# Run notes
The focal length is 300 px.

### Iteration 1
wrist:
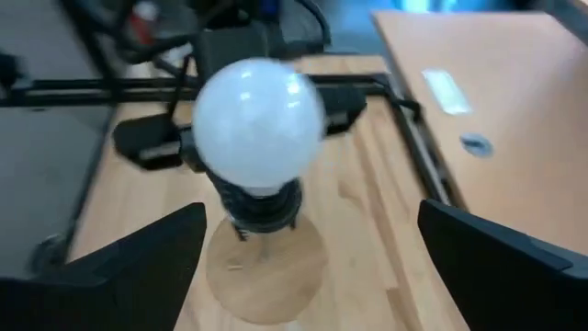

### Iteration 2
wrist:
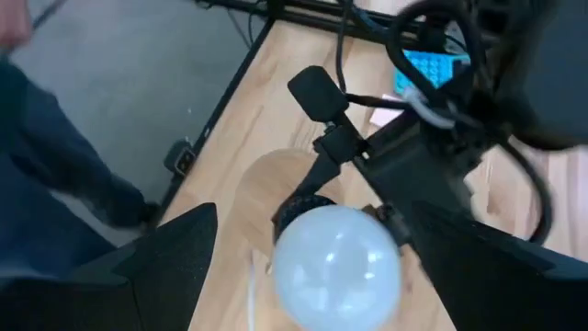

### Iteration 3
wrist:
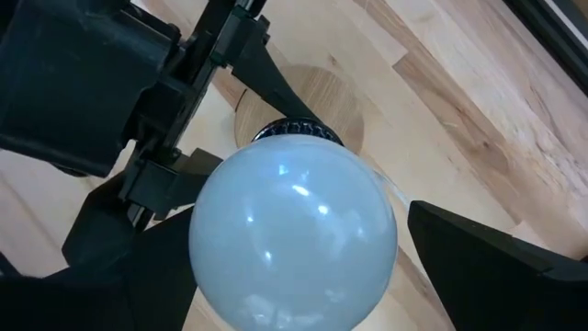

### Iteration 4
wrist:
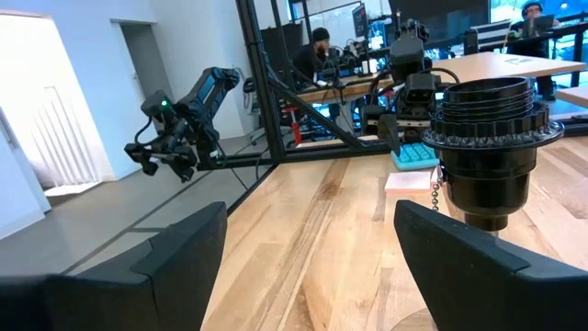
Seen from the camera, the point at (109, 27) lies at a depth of 407.2 cm.
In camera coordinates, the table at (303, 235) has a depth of 47.5 cm.
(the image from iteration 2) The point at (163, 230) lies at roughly 8.1 cm from the camera.
